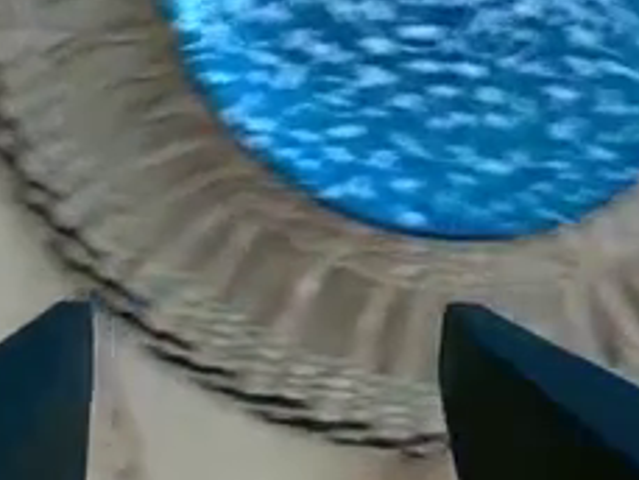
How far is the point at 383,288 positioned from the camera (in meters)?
0.34

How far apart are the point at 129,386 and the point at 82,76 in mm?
115

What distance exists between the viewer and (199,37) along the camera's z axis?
1.059 ft

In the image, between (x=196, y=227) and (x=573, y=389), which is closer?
(x=573, y=389)

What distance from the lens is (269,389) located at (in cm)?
33.5

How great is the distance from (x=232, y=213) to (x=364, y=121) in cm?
5.8

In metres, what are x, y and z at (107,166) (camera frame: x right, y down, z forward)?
(-0.077, -0.027, 0.320)

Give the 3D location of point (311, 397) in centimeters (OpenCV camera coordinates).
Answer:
(-0.4, 5.8, 33.9)

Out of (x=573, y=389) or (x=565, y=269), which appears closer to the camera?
(x=573, y=389)

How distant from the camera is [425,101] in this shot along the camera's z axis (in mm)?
335

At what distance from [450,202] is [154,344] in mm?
120

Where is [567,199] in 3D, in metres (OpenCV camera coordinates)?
(0.090, -0.015, 0.348)

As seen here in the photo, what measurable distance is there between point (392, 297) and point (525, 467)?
10.10 inches

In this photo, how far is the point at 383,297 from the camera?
34.4 centimetres

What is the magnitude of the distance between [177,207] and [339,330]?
7.5cm

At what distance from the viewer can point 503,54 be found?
34.1 centimetres

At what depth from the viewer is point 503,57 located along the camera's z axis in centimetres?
34.1

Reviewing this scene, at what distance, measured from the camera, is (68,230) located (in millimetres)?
319

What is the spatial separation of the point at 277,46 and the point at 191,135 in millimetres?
45

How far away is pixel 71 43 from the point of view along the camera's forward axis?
0.32m

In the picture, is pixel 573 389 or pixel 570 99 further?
pixel 570 99
